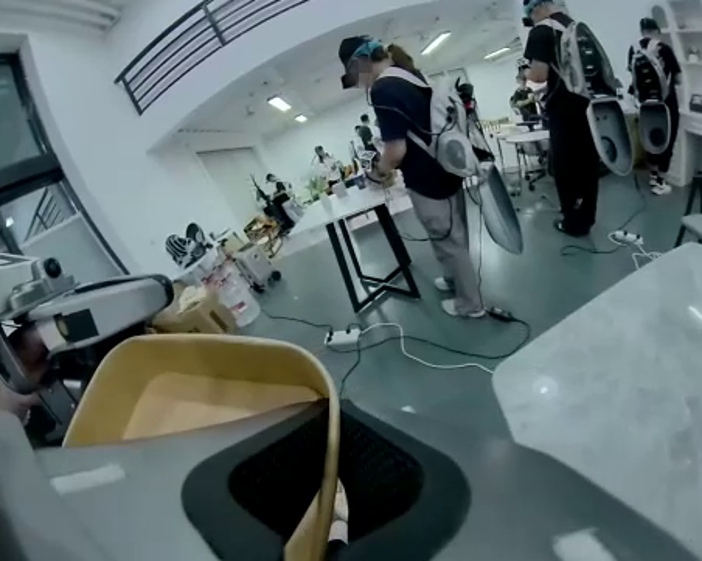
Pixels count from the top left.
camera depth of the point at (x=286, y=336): 6 ft.
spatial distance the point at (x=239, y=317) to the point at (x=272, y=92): 13 ft.
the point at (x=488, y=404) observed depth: 3 ft.
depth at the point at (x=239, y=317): 7 ft.
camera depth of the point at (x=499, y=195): 3 ft.
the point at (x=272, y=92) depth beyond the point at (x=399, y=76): 9 ft.
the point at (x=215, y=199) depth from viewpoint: 12 ft.
